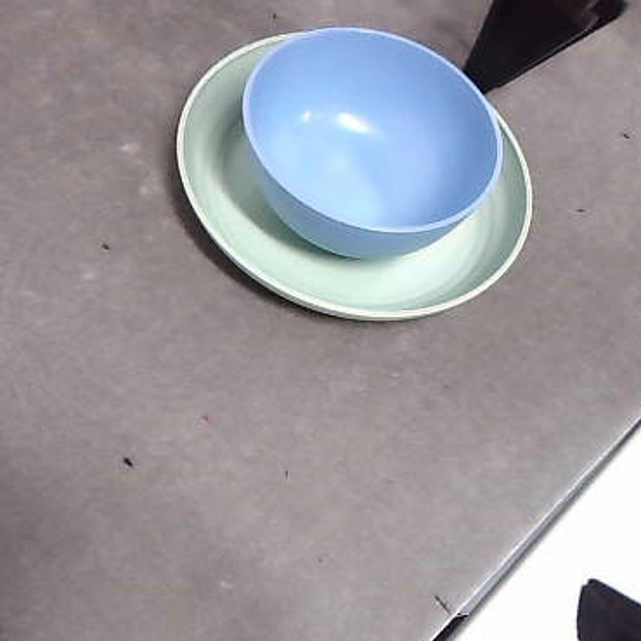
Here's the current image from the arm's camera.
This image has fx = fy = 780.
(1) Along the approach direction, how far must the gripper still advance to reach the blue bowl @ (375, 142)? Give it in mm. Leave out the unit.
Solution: 387
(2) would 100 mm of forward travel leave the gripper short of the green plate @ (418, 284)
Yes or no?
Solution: Yes
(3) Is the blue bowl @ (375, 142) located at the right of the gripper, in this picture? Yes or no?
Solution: Yes
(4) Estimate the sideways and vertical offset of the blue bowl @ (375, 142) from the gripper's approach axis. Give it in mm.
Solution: right 49 / up 60
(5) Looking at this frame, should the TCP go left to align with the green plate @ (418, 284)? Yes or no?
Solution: No
